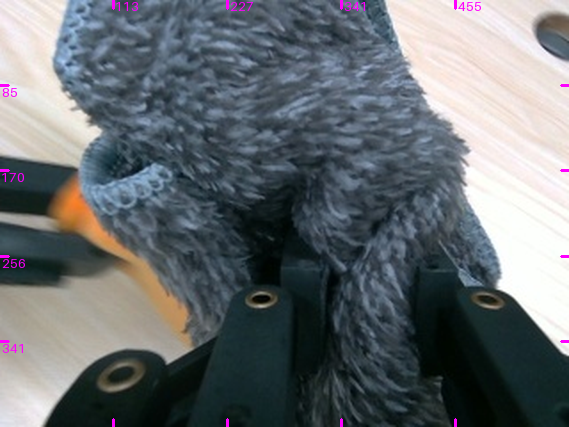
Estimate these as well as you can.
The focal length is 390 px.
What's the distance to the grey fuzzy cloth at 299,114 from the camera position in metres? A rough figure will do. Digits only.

0.07

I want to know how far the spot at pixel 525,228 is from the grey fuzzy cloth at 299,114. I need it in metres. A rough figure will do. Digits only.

0.20

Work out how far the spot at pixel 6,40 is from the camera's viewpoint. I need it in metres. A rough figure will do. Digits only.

0.26

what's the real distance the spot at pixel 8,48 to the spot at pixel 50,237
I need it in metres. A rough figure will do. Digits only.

0.21

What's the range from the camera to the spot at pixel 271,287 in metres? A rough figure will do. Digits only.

0.08

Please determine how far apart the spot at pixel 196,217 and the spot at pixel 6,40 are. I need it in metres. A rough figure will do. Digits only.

0.27

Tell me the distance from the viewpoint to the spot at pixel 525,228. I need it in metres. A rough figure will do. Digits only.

0.22

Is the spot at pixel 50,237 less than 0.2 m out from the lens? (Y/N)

Y

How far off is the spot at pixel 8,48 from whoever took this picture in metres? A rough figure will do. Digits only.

0.26

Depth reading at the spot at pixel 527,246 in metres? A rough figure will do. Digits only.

0.21

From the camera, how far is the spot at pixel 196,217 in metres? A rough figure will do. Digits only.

0.08

